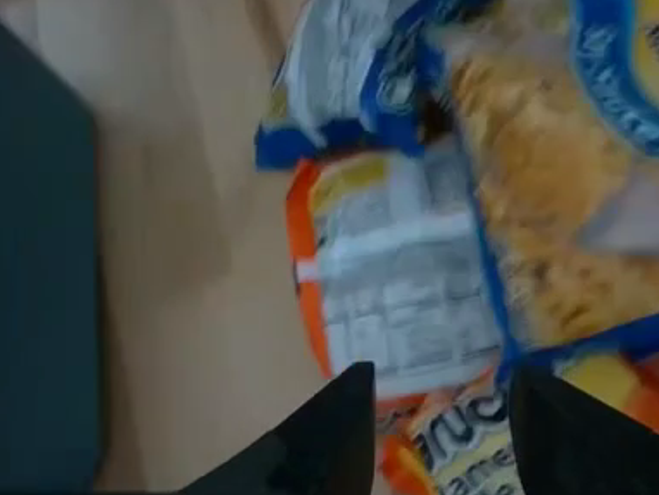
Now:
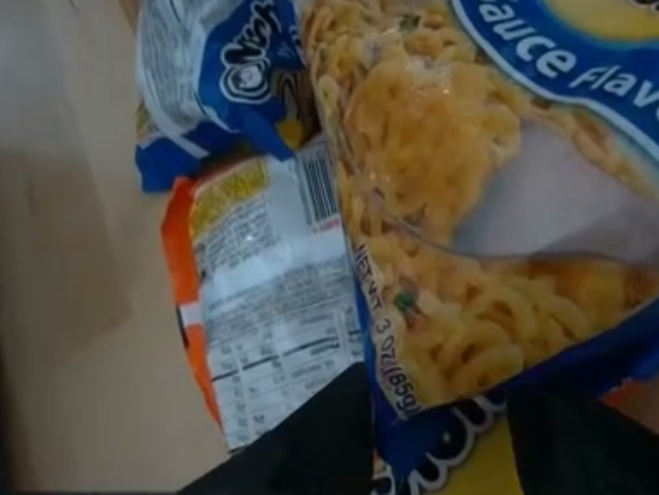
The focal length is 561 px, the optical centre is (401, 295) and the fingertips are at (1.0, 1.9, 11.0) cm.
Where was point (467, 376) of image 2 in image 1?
[573, 328]
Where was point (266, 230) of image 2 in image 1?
[386, 211]
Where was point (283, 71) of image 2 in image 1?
[423, 93]
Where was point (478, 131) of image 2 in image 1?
[596, 171]
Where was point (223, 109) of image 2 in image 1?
[373, 116]
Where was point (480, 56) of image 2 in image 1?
[594, 119]
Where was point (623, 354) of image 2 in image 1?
out of view
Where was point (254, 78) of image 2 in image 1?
[402, 96]
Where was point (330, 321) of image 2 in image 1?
[434, 287]
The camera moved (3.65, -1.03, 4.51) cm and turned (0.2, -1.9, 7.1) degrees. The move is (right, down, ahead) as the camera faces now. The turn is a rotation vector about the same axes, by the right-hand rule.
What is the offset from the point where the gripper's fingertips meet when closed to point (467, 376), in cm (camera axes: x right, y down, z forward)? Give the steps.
In image 1: (573, 328)
Lens distortion: small
Without the rotation = (573, 328) rotated by (-0.2, 1.9, -7.1) degrees = (596, 307)
Parallax in x = 596 - 467 = 129 px
Pixels from centre = 596 - 401 = 195 px
Depth = (focal length × move right - pixels from centre × move ahead) / parallax = (561 × 3.65 - 195 × 4.51) / 129 = (2047.65 - 879.45) / 129 = 1168.2 / 129 = 9.1 cm
Right of the camera = (x - centre x) × depth / focal length = (467 - 401) × 9.1 / 561 = 1.1 cm
Down from the camera = (y - centre y) × depth / focal length = (376 - 295) × 9.1 / 561 = 1.3 cm
From the fingertips = (right, down, depth) - fingertips = (1.1, 1.3, 9.1) - (1.0, 1.9, 11.0) = (0.1, -0.6, -1.9) cm
Between the fingers? maybe
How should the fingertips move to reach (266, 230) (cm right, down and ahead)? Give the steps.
In image 1: (386, 211)
Lens distortion: small
Without the rotation = (386, 211) rotated by (-0.2, 1.9, -7.1) degrees = (394, 214)
Parallax in x = 394 - 266 = 128 px
Pixels from centre = 394 - 401 = -7 px
Depth = (focal length × move right - pixels from centre × move ahead) / parallax = (561 × 3.65 - (-7) × 4.51) / 128 = (2047.65 - (-31.57)) / 128 = 2079.22 / 128 = 16.2 cm
Right of the camera = (x - centre x) × depth / focal length = (266 - 401) × 16.2 / 561 = -3.9 cm
Down from the camera = (y - centre y) × depth / focal length = (230 - 295) × 16.2 / 561 = -1.9 cm
From the fingertips = (right, down, depth) - fingertips = (-3.9, -1.9, 16.2) - (1.0, 1.9, 11.0) = (-4.9, -3.8, 5.2) cm
Between the fingers? no
